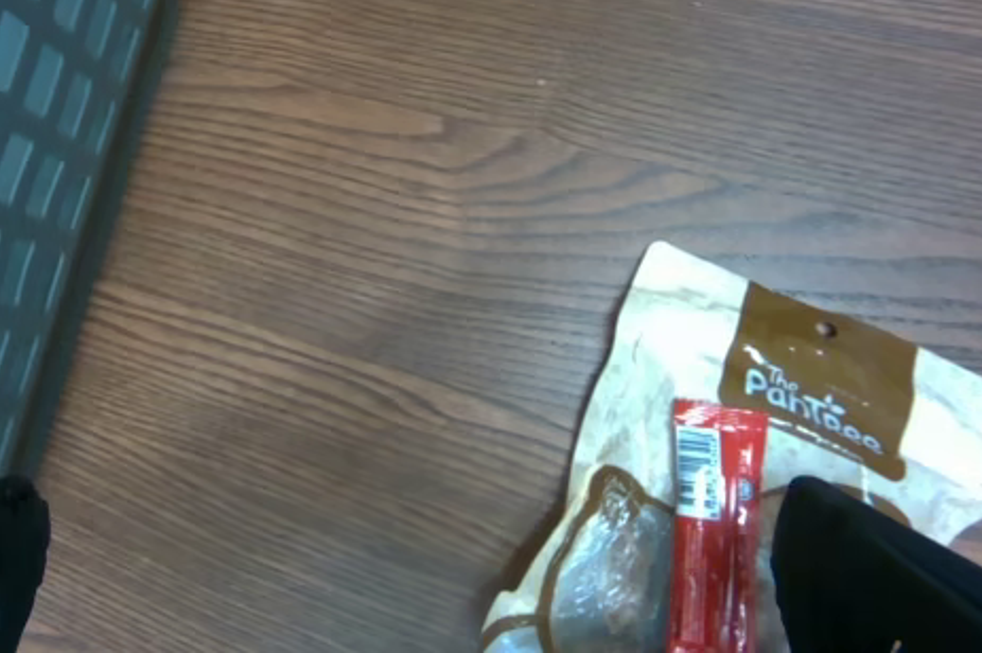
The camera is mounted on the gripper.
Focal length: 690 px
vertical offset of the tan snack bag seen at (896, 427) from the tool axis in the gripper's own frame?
Down 9.6 centimetres

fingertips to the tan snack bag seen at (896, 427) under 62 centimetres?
Yep

